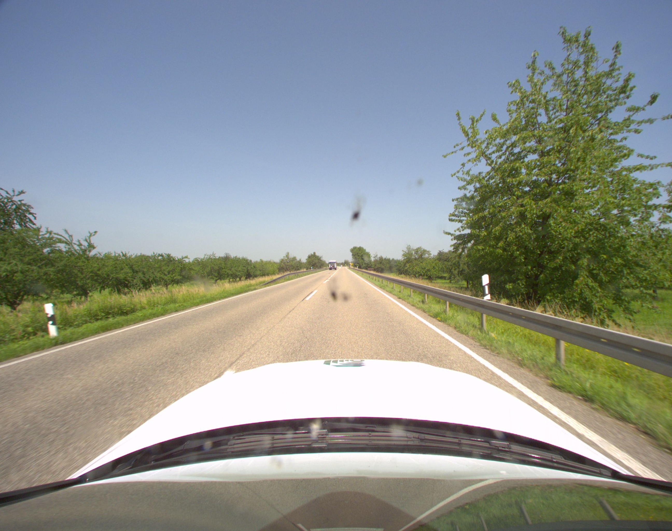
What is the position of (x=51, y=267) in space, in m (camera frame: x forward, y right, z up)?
(17.86, -20.50, -0.23)

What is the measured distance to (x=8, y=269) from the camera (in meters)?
14.3

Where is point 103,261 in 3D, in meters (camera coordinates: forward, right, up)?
(21.16, -19.97, 0.18)

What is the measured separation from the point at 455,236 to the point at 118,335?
13275mm

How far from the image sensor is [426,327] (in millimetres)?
6065

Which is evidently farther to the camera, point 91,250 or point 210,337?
point 91,250

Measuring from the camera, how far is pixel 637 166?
6.10 meters

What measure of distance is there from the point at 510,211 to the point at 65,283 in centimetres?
2865

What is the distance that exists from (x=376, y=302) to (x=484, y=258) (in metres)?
4.45

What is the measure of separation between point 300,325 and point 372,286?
39.3 feet

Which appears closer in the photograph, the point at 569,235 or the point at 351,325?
the point at 351,325

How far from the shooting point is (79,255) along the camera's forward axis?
70.5 feet

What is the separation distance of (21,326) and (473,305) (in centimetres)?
1131

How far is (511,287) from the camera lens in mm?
8661

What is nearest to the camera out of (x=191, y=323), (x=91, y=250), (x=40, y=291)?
(x=191, y=323)

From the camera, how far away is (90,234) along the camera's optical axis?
2230cm

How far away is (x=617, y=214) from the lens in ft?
24.5

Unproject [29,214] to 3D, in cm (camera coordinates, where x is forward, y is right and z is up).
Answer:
(2539, -3147, 491)

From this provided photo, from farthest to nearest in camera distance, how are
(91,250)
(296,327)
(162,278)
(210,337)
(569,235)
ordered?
(162,278) > (91,250) > (569,235) > (296,327) > (210,337)

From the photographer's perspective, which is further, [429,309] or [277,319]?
[429,309]

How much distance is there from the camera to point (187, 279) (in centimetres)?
3384

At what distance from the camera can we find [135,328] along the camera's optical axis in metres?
6.41

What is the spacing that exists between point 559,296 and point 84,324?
14189mm
